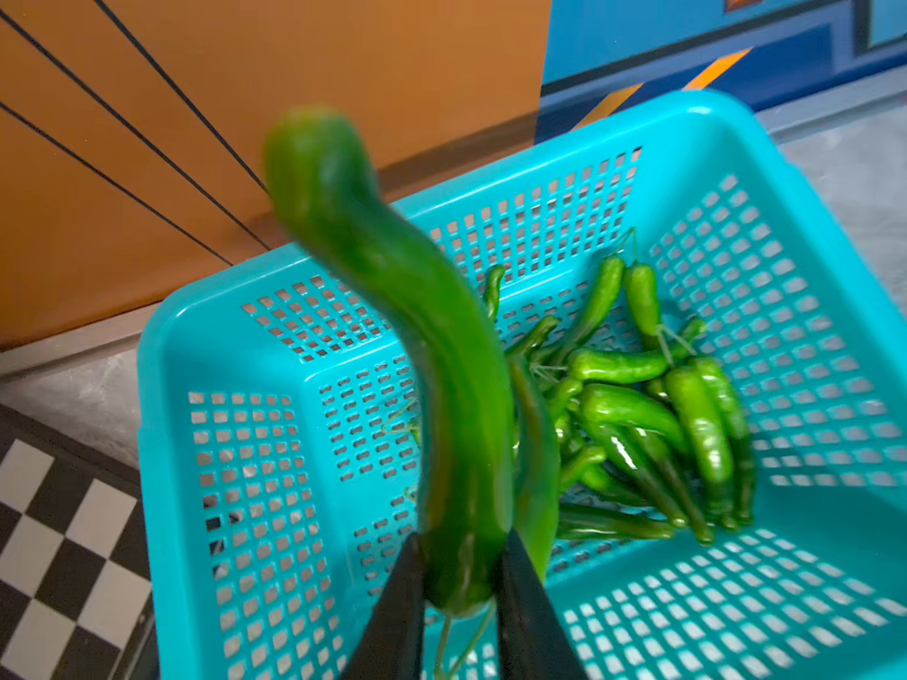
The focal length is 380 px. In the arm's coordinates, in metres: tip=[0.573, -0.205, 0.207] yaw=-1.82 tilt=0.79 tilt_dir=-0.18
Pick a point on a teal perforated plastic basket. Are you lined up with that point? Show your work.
Teal perforated plastic basket: at (867, 584)
Going straight down, the gripper lands at: (465, 549)
Offset right in the picture ≈ 0.181 m
Offset up in the picture ≈ -0.029 m
Picture right, in the arm's axes = (cos(yaw), sin(yaw)) = (cos(-1.82), sin(-1.82)) = (-0.247, -0.969)
Picture up, in the arm's axes = (-sin(yaw), cos(yaw)) = (0.969, -0.247)
Move = offset right × picture right + offset up × picture up = 0.181 × (-0.247, -0.969) + (-0.029) × (0.969, -0.247) = (-0.073, -0.168) m
Target = tip + move = (0.573, -0.205) + (-0.073, -0.168) = (0.500, -0.373) m
Length of the move = √((-0.073)² + (-0.168)²) = 0.183 m
Lined up (within 0.02 m)? 0.183 ≥ 0.02, so no
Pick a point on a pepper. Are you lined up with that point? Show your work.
Pepper: at (723, 392)
Going straight down, the gripper lands at: (465, 549)
Offset right in the picture ≈ 0.153 m
Offset up in the picture ≈ 0.061 m
Picture right, in the arm's axes = (cos(yaw), sin(yaw)) = (cos(-1.82), sin(-1.82)) = (-0.247, -0.969)
Picture up, in the arm's axes = (-sin(yaw), cos(yaw)) = (0.969, -0.247)
Move = offset right × picture right + offset up × picture up = 0.153 × (-0.247, -0.969) + 0.061 × (0.969, -0.247) = (0.021, -0.163) m
Target = tip + move = (0.573, -0.205) + (0.021, -0.163) = (0.594, -0.368) m
Length of the move = √(0.021² + (-0.163)²) = 0.164 m
Lined up (within 0.02 m)? 0.164 ≥ 0.02, so no
